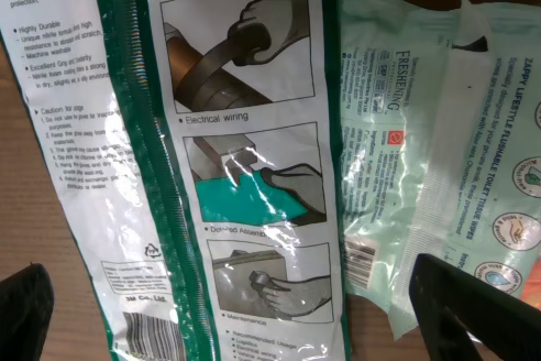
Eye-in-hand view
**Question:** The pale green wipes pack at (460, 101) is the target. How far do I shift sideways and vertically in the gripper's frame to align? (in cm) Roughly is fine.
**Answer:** Move 7 cm to the right and 4 cm up.

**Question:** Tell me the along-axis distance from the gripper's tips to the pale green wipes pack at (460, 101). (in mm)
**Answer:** Approx. 35 mm.

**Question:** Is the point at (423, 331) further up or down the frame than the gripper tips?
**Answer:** The point at (423, 331) is further down in the frame.

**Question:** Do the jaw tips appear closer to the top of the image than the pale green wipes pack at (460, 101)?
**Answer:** No.

